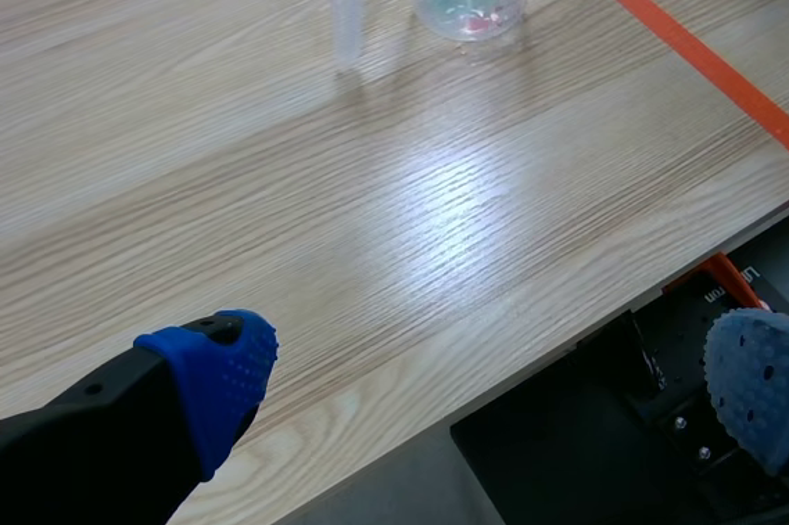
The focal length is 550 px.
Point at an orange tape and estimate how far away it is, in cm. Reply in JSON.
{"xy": [753, 101], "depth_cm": 32.7}
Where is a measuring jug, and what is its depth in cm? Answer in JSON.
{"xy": [466, 4], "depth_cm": 32.6}
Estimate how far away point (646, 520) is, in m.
0.442
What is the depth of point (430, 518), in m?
0.904
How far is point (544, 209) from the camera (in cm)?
29.5
